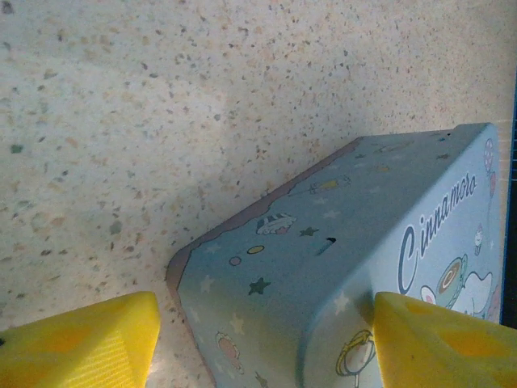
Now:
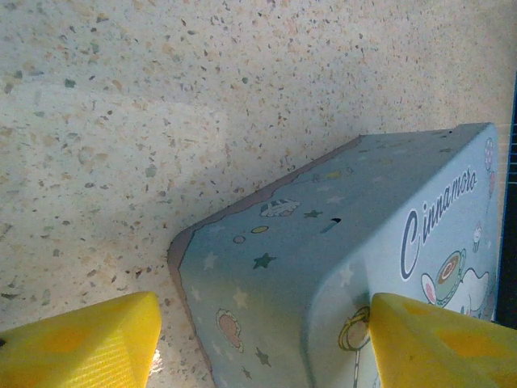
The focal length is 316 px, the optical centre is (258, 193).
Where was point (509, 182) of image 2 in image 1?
[512, 179]
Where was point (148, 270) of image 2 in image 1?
hidden
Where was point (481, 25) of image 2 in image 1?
[477, 24]
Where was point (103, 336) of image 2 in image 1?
on the gripper
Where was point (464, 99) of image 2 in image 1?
[461, 101]
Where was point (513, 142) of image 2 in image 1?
[515, 138]
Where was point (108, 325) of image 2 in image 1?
on the gripper
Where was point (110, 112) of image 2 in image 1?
[72, 168]
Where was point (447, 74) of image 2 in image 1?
[442, 79]
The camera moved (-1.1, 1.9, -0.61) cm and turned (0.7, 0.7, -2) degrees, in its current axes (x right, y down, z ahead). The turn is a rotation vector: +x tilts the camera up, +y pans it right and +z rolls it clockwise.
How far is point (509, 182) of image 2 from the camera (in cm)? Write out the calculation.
Match in image 1: (512, 179)
Lens distortion: small
Without the rotation = (512, 179) rotated by (-0.7, -0.7, 2) degrees = (506, 192)
Disparity in y = 192 - 182 = 10 px
Pixels from centre = 192 - 193 = -1 px
Depth = (focal length * move down - pixels from centre * move ahead) / disparity = (316 * 1.9 - (-1) * (-0.61)) / 10 = (600.4 - 0.61) / 10 = 599.79 / 10 = 60.0 cm
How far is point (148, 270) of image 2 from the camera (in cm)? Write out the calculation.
Match in image 1: hidden, so can't triangulate
Depth by eye ≈ 12.4 cm
